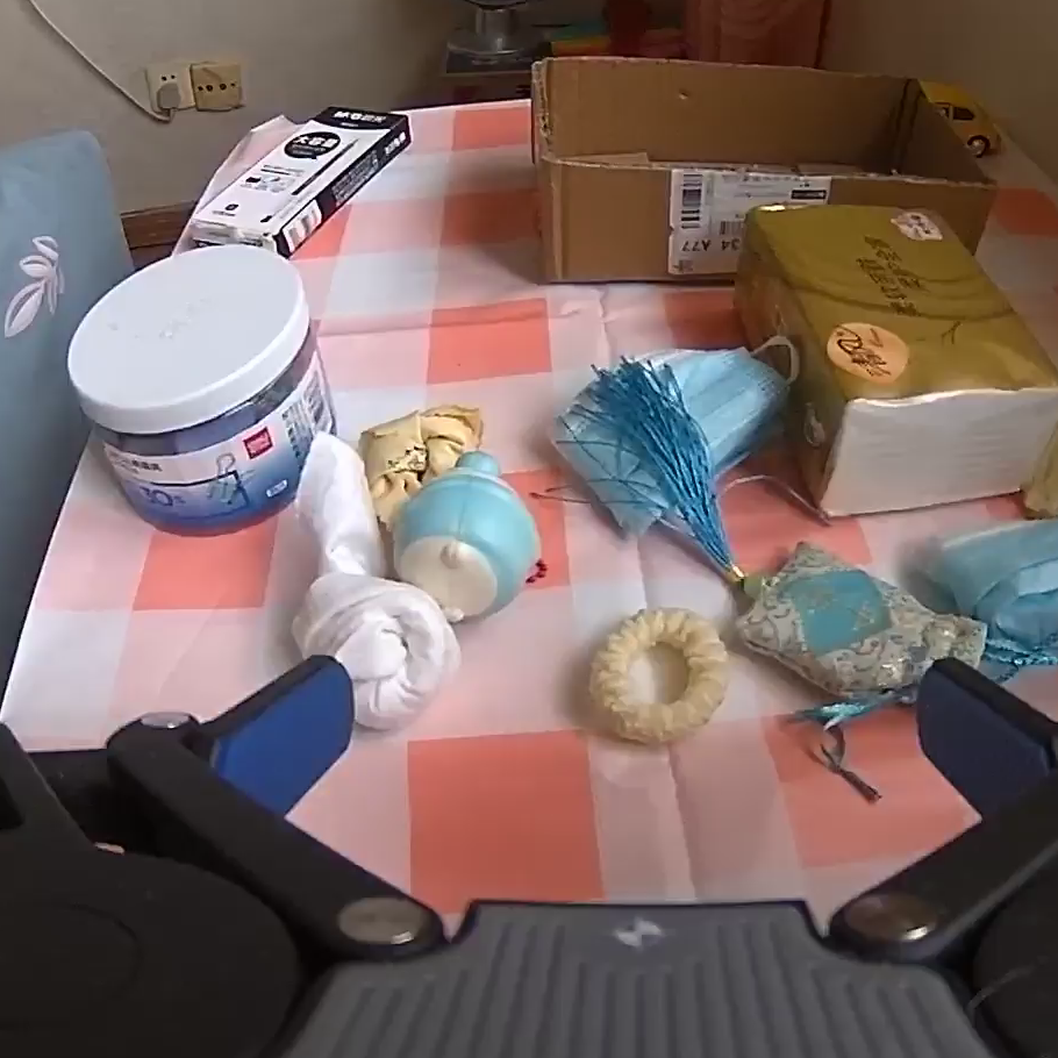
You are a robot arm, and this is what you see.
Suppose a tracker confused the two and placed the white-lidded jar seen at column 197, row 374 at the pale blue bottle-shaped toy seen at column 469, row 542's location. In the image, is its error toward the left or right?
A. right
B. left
A

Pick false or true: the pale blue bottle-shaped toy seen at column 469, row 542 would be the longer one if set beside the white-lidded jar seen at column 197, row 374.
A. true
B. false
B

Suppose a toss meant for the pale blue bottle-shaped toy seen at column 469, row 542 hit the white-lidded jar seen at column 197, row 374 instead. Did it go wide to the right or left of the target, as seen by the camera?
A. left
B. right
A

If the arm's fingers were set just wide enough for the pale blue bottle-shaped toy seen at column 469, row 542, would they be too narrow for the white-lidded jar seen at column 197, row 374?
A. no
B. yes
B

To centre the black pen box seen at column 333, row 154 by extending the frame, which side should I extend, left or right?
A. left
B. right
A

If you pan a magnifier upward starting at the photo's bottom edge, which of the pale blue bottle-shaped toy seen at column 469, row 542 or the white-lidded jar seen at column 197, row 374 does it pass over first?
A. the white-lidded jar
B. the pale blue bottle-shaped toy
B

